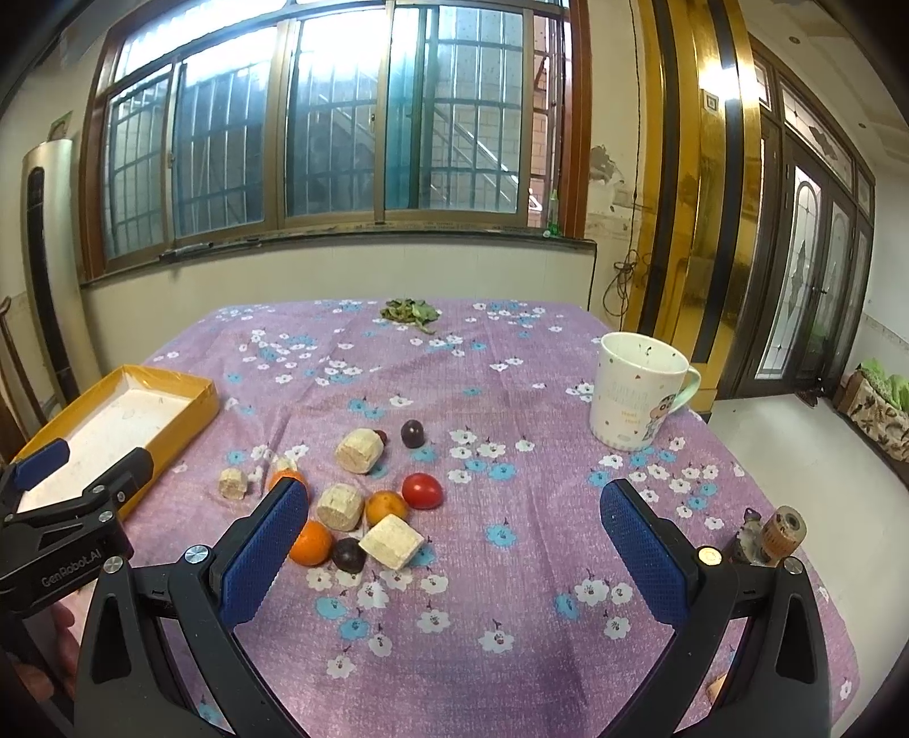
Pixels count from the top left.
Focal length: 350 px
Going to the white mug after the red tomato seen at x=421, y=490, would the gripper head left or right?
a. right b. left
a
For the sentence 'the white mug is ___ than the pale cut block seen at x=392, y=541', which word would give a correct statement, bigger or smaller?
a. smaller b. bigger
b
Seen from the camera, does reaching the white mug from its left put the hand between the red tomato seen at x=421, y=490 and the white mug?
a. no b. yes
b
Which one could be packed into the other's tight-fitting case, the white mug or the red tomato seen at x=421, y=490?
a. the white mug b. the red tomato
b
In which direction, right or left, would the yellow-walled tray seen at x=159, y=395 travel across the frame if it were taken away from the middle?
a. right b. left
b
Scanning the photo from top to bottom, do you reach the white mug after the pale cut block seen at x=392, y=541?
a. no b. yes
a
